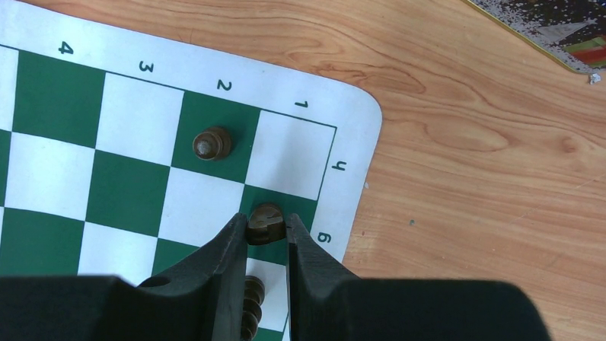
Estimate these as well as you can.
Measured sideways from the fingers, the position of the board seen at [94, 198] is 0.086 m left.
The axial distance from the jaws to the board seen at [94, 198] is 0.015 m.
